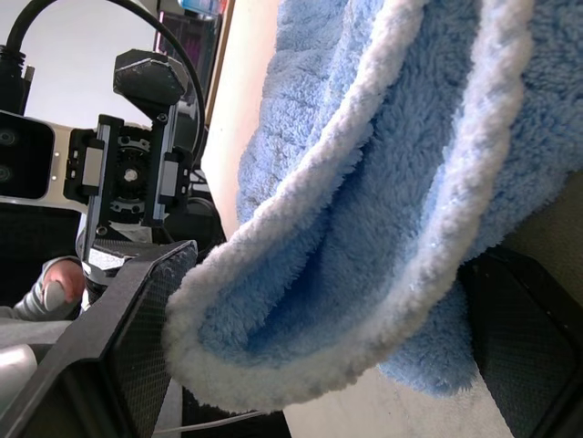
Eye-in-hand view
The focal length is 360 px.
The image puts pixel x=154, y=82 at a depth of 7.0 inches.
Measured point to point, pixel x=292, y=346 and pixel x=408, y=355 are 1.3 inches apart.
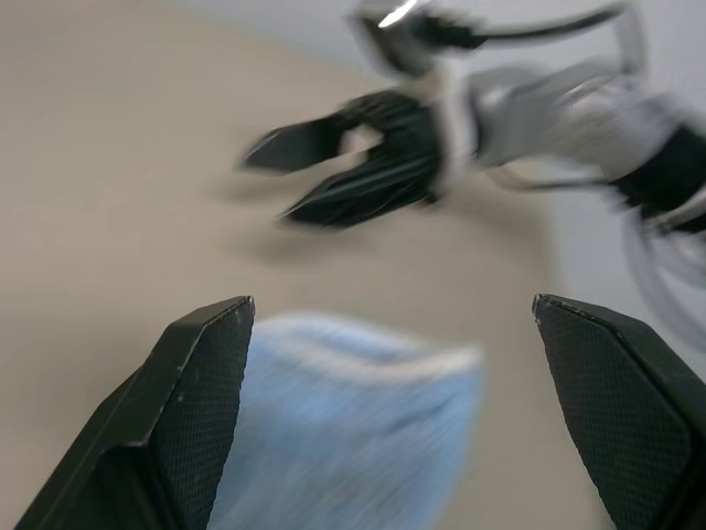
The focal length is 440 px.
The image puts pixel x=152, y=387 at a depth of 2.5 inches.
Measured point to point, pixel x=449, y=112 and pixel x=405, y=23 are 2.0 inches apart.
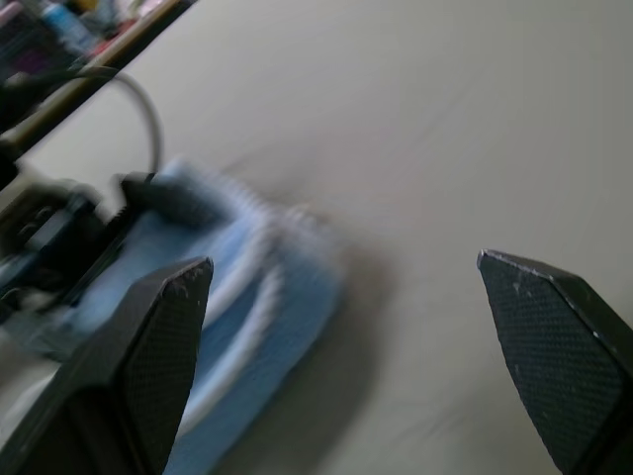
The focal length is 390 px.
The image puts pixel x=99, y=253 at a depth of 8.1 inches.
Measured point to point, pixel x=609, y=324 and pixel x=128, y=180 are 8.2 inches apart.
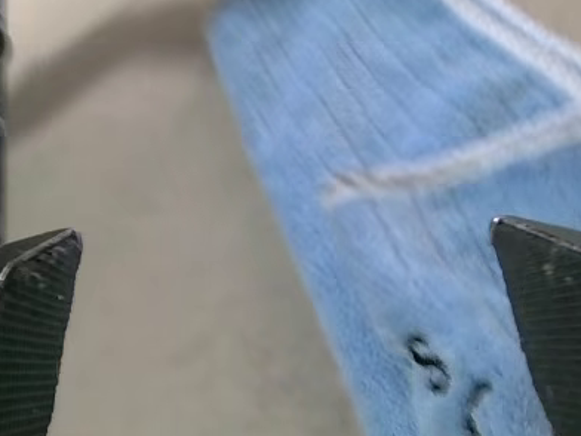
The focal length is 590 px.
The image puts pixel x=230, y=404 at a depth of 7.0 inches.
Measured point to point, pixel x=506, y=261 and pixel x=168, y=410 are 4.9 inches apart.
